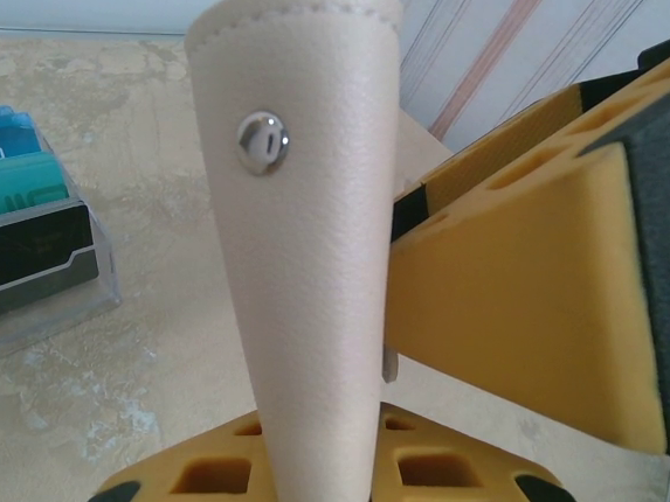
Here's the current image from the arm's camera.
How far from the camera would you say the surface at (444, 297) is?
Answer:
That's 0.065 m.
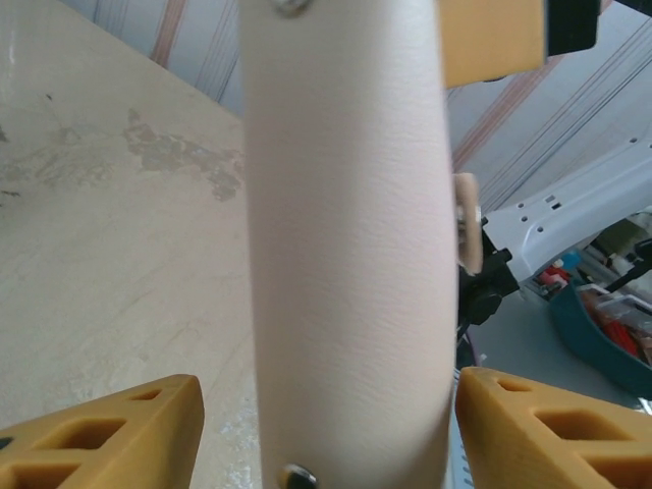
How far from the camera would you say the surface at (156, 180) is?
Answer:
That's 0.435 m.
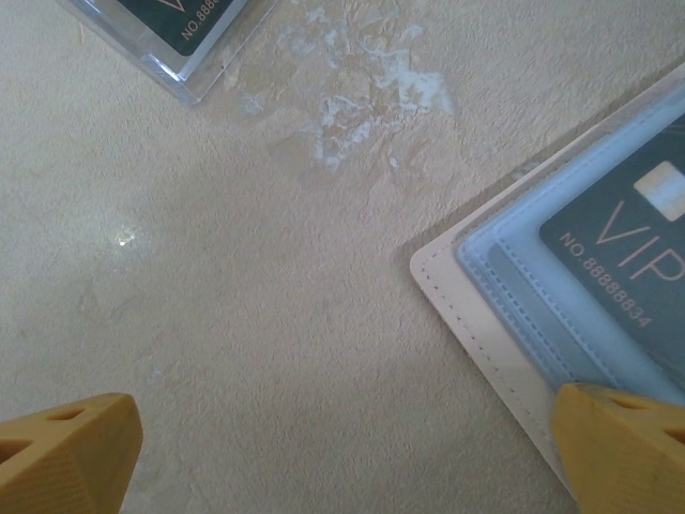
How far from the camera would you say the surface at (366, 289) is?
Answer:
That's 0.115 m.
